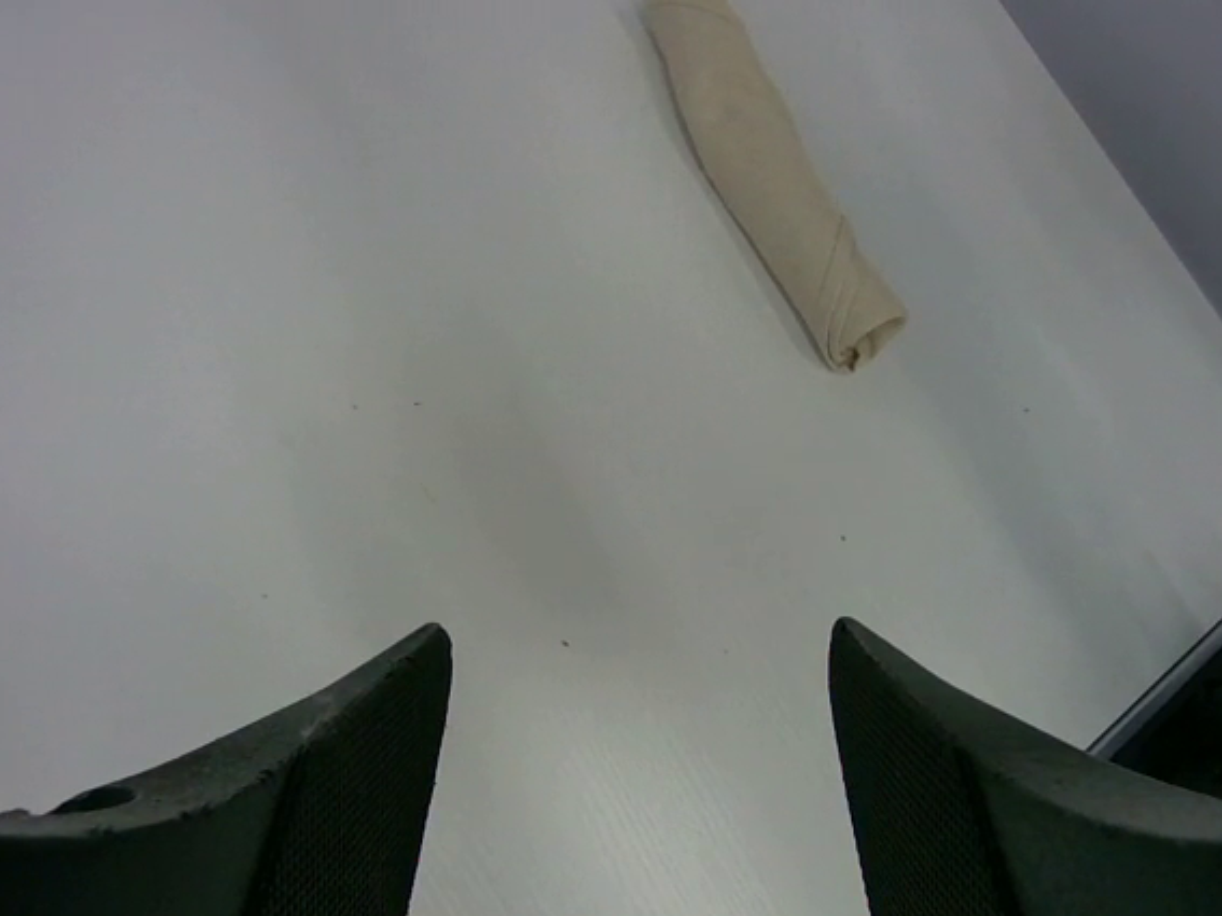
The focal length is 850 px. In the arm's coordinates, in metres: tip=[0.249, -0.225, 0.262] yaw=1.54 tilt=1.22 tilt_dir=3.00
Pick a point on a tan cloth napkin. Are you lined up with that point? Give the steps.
Tan cloth napkin: at (742, 130)
Spot straight below the gripper: (470, 735)
Error right in the picture ≈ 0.128 m
Error up in the picture ≈ 0.336 m
Picture right, in the arm's axes = (cos(yaw), sin(yaw)) = (cos(1.54), sin(1.54)) = (0.031, 1.000)
Picture up, in the arm's axes = (-sin(yaw), cos(yaw)) = (-1.000, 0.031)
Move = error right * picture right + error up * picture up = 0.128 * (0.031, 1.000) + 0.336 * (-1.000, 0.031) = (-0.332, 0.138) m
Target = tip + move = (0.249, -0.225) + (-0.332, 0.138) = (-0.083, -0.087) m
Distance to move = sqrt((-0.332)^2 + 0.138^2) = 0.360 m
Lined up (within 0.02 m)? 0.360 >= 0.02, so no
